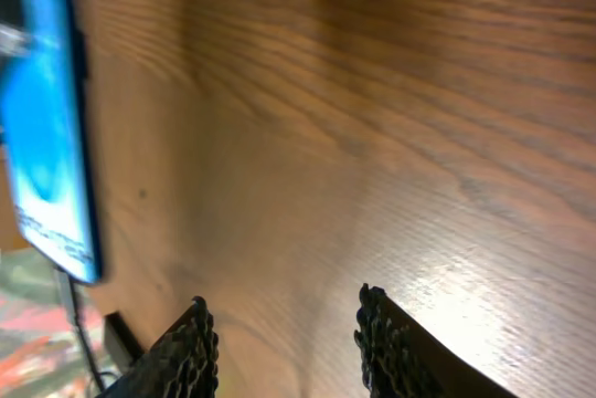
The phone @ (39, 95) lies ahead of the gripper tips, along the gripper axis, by 5 cm.
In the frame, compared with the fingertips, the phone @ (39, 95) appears higher.
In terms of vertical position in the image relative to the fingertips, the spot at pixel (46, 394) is further down.
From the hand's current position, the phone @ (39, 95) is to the left.
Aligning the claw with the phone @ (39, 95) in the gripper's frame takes 8 cm to the left and 5 cm up.
